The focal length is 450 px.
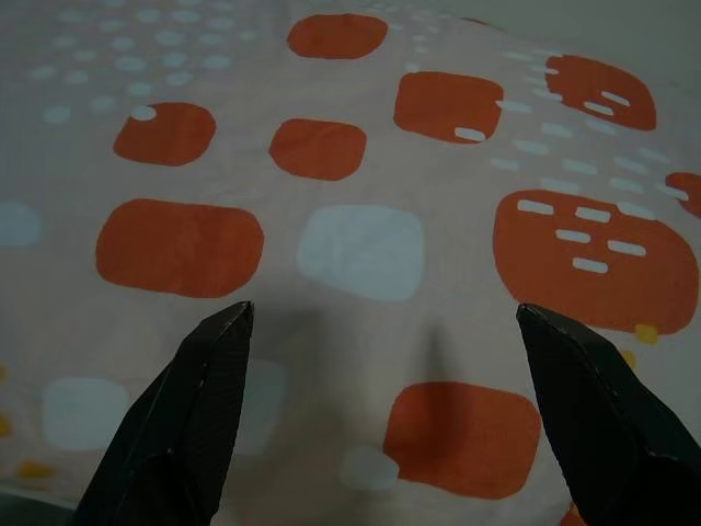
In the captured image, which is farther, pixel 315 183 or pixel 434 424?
pixel 315 183

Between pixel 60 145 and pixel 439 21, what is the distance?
0.24 metres

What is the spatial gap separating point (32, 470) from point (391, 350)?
151 millimetres

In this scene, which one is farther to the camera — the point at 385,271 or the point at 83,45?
the point at 83,45

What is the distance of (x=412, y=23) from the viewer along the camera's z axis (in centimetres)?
28.5

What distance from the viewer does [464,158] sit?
21.7 centimetres

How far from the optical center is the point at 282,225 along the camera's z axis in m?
0.20

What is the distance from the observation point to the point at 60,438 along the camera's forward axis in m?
0.17

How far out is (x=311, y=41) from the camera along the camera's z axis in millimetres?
265

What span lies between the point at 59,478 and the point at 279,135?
0.17m

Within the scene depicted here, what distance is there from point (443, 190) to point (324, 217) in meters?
0.06

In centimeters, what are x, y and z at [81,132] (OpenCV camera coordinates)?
(-13.7, -6.4, 22.4)

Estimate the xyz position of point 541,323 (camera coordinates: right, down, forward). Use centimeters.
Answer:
(4.3, 1.5, 10.1)

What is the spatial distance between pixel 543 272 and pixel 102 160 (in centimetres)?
21.2

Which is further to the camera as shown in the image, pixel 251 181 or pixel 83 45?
pixel 83 45

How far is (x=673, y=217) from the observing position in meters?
0.21

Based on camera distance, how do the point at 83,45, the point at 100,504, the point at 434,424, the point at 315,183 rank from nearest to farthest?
the point at 100,504 < the point at 434,424 < the point at 315,183 < the point at 83,45

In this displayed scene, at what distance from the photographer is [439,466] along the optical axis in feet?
0.54

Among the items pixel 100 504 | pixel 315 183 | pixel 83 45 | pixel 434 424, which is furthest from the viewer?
pixel 83 45

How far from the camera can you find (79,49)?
25.7cm

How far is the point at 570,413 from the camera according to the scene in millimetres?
85

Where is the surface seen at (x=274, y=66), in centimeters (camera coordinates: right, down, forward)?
(-4.4, -11.0, 25.3)

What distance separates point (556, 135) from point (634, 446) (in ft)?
0.65
